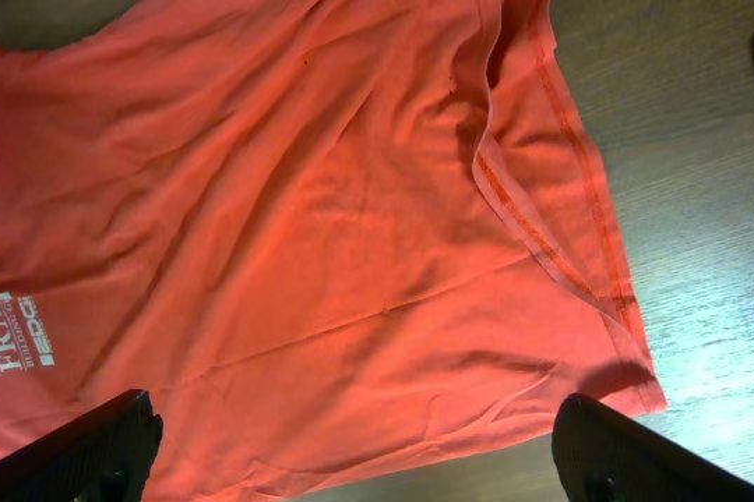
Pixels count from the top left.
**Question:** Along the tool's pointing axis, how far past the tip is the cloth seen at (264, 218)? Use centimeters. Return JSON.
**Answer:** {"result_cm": 27.1}

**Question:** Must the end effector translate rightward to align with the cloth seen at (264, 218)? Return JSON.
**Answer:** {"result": false}

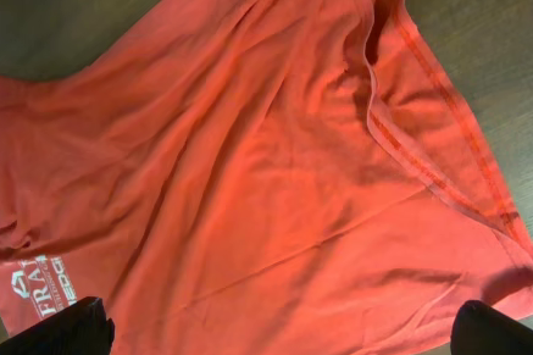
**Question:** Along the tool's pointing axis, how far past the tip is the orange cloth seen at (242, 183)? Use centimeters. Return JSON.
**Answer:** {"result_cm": 30.5}

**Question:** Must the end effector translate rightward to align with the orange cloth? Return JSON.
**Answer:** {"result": false}

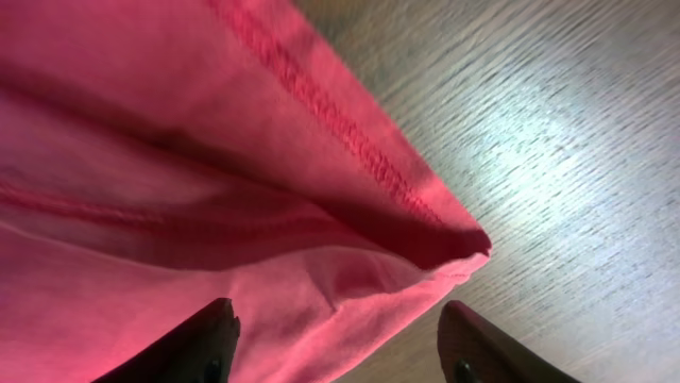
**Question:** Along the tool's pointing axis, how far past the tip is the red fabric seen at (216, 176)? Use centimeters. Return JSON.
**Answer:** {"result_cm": 1.7}

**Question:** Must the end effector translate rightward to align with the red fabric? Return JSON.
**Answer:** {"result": false}

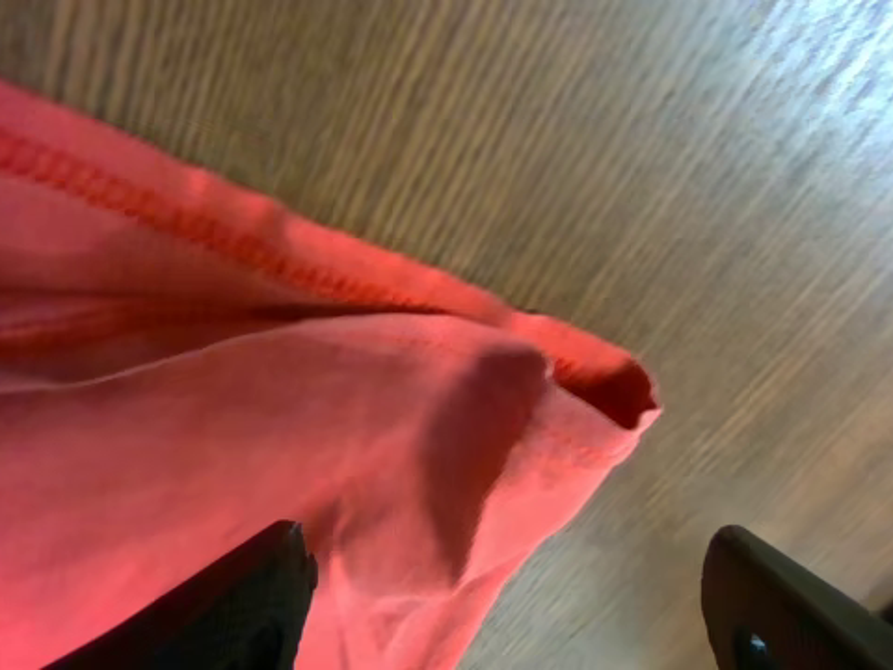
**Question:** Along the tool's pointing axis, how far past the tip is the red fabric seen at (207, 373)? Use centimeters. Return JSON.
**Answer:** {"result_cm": 4.2}

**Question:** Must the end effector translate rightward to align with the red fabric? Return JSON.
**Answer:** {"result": false}

